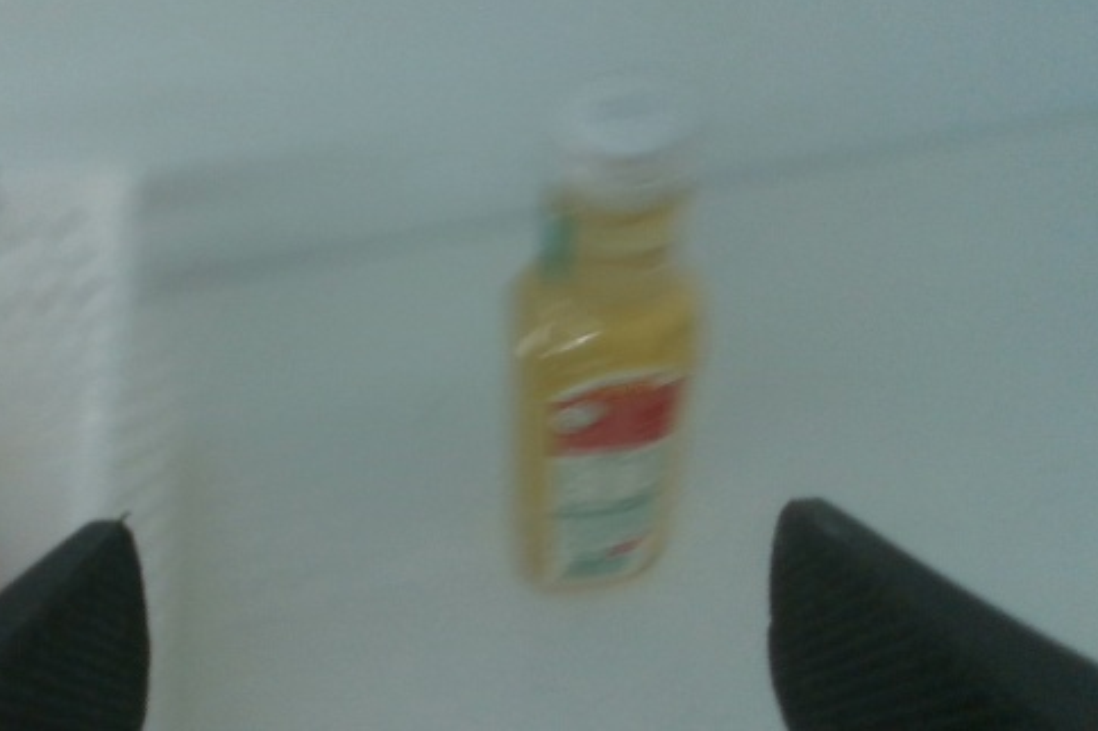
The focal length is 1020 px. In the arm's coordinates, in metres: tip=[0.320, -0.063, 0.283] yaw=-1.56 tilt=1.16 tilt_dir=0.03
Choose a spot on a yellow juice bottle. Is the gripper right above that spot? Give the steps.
Yellow juice bottle: at (602, 332)
Spot straight below the gripper: below the picture
Gap right in the picture ≈ 0.043 m
Gap up in the picture ≈ 0.154 m
Picture right, in the arm's axes = (cos(yaw), sin(yaw)) = (cos(-1.56), sin(-1.56)) = (0.011, -1.000)
Picture up, in the arm's axes = (-sin(yaw), cos(yaw)) = (1.000, 0.011)
Move = gap right * picture right + gap up * picture up = 0.043 * (0.011, -1.000) + 0.154 * (1.000, 0.011) = (0.154, -0.041) m
Goal = tip + move = (0.320, -0.063) + (0.154, -0.041) = (0.474, -0.104) m
Length of the move = sqrt(0.154^2 + (-0.041)^2) = 0.159 m
Lined up (within 0.02 m)? 0.159 >= 0.02, so no
